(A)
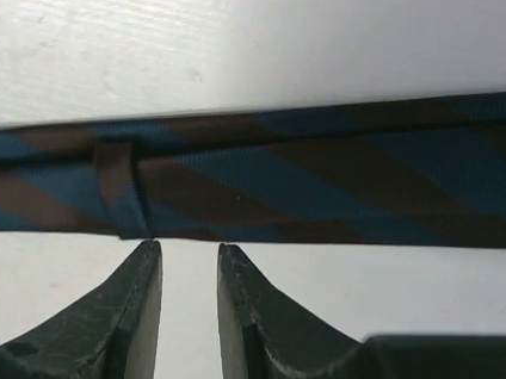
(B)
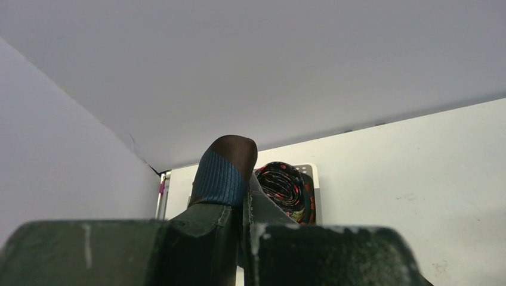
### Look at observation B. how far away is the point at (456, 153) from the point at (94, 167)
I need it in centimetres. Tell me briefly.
I get 81.1 centimeters.

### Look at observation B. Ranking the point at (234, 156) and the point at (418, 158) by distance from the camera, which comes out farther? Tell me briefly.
The point at (418, 158) is further away.

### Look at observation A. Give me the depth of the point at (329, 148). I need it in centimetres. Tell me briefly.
Depth: 18.3 centimeters.

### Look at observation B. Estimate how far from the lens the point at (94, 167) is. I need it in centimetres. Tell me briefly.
Depth: 56.3 centimeters.

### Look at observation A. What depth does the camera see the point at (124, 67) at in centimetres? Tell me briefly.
Depth: 17.3 centimeters.

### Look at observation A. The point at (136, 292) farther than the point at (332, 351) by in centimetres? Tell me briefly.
2.6 centimeters.

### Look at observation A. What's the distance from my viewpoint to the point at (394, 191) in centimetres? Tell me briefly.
Somewhere near 18.9 centimeters.

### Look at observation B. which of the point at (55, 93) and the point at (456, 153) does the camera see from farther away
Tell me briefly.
The point at (456, 153).

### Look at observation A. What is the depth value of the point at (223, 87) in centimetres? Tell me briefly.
The camera is 17.4 centimeters from the point at (223, 87).

